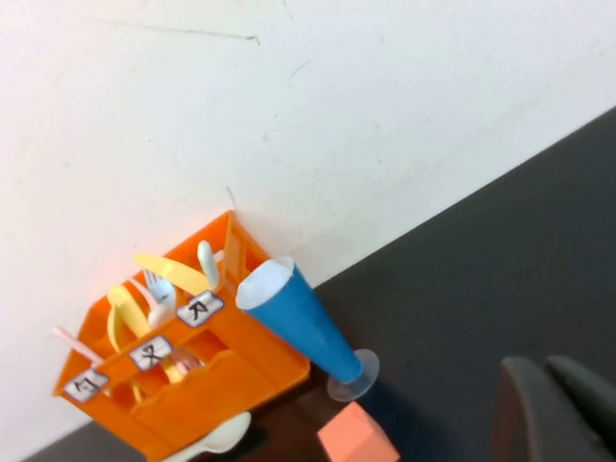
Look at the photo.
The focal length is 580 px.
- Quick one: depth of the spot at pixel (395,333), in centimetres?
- 52.5 cm
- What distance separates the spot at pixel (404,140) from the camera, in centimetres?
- 57.2 cm
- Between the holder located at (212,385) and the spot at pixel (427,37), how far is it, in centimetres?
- 37.3 cm
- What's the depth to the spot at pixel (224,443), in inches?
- 21.6 in
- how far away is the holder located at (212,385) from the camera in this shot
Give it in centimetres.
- 54.9 cm
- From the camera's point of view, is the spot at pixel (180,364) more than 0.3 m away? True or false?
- true
